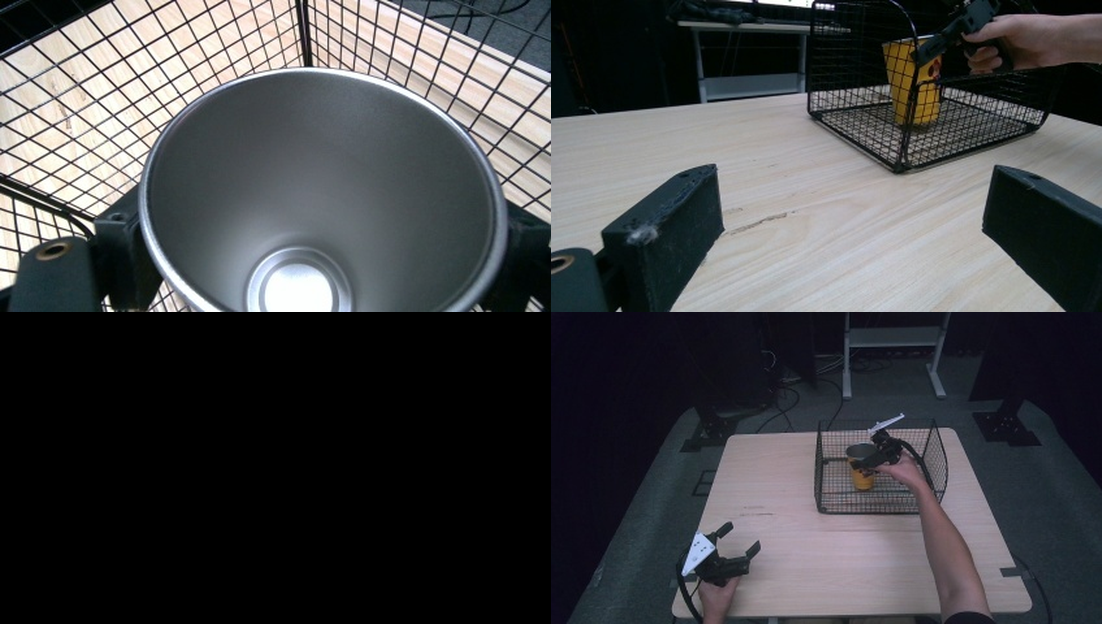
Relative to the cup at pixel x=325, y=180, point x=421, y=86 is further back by 12.0 centimeters.
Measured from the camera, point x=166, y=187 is 7.3 centimeters away.
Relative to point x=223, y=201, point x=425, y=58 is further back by 14.5 centimeters.
